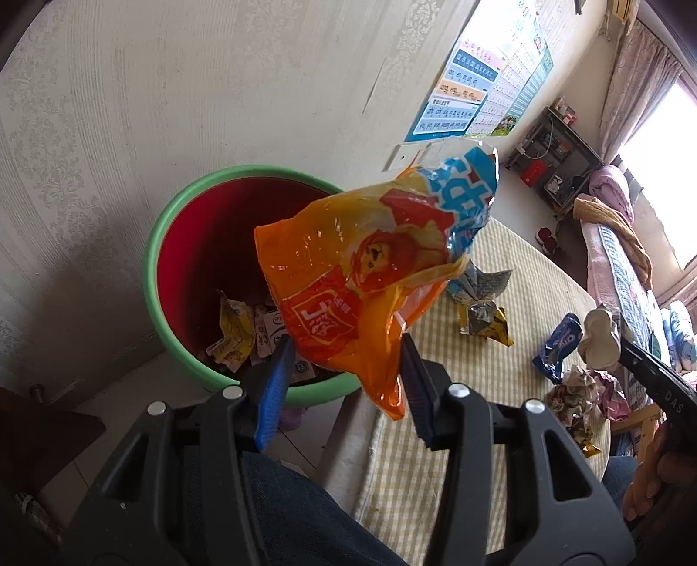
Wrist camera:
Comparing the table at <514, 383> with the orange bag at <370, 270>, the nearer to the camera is the orange bag.
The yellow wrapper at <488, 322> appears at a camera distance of 0.254 m.
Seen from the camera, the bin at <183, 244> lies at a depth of 0.243 m.
